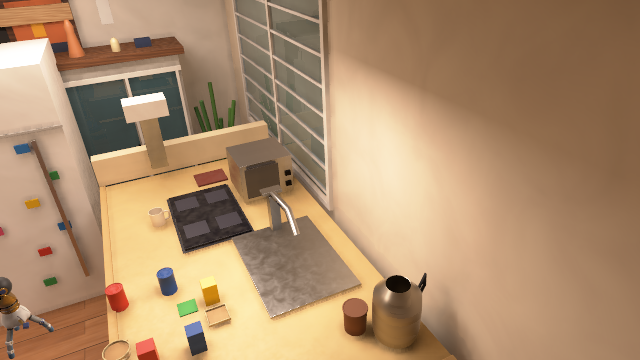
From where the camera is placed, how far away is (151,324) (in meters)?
2.078

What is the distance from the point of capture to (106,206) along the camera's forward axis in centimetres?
298.2

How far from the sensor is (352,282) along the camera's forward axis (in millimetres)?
2240

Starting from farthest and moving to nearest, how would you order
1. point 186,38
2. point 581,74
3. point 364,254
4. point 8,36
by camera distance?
point 186,38, point 8,36, point 364,254, point 581,74

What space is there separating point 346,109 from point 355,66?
27.6 centimetres

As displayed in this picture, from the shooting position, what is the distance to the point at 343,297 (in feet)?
7.142

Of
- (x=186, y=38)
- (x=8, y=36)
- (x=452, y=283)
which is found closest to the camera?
(x=452, y=283)

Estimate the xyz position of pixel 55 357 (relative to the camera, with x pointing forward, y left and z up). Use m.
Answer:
(3.054, 1.836, -1.232)

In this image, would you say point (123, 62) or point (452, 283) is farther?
point (123, 62)

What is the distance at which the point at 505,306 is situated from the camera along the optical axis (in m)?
1.594

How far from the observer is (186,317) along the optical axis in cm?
210.7

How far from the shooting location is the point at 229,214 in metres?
2.797

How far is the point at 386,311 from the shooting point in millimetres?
1802

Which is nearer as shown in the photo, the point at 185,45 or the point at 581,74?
the point at 581,74

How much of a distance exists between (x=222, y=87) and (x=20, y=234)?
2.249 meters

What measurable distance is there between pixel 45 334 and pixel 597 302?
3.529 metres

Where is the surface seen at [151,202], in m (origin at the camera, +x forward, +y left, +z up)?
(3.022, 1.157, -0.155)

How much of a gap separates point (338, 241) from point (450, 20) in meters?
1.440

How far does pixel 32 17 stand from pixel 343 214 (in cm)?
297.0

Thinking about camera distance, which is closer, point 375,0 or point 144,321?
point 375,0

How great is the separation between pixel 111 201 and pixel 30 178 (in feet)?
1.740

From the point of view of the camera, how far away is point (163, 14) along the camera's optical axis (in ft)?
13.114

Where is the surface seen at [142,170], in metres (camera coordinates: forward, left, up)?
(3.298, 1.331, 0.071)
